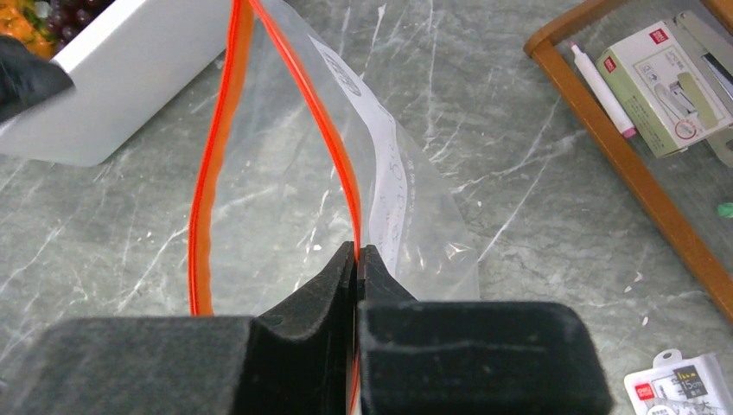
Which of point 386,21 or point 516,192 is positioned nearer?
point 516,192

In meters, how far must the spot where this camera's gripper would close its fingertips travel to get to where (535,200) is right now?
0.291

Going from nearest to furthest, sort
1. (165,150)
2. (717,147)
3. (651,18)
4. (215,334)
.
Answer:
(215,334) → (717,147) → (651,18) → (165,150)

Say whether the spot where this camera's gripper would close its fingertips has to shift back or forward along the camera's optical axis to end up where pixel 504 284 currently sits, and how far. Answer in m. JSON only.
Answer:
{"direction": "forward", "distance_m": 0.225}

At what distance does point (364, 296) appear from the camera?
92mm

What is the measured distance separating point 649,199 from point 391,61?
0.969ft

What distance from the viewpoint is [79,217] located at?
45.4 cm

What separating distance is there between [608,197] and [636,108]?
87 mm

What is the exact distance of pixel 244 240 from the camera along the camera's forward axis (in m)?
0.420

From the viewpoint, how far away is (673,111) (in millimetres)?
324

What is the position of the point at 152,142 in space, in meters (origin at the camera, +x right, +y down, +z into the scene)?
(-0.270, -0.078, 0.455)

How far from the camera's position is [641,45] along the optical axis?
13.21 inches

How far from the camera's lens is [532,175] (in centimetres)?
38.6

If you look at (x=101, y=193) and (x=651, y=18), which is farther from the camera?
(x=101, y=193)

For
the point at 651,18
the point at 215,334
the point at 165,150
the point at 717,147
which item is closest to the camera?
the point at 215,334

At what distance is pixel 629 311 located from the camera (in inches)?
13.96

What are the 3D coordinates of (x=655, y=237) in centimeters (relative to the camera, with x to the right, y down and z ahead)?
(27.5, 3.1, 36.1)

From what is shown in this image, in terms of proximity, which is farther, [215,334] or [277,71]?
[277,71]

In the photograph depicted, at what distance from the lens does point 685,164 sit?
0.358 m

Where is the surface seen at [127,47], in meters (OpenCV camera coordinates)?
(-0.223, -0.143, 0.337)

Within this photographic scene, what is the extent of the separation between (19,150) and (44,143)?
0.064ft

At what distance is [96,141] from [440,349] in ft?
1.641

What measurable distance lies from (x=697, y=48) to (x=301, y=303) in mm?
428

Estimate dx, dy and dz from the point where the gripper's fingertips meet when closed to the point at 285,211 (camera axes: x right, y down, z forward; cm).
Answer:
(-9.2, -1.2, 26.9)

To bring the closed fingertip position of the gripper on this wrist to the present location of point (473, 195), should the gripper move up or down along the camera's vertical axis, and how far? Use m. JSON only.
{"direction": "up", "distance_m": 0.029}

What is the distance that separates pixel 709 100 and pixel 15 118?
1.943 feet

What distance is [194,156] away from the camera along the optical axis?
444mm
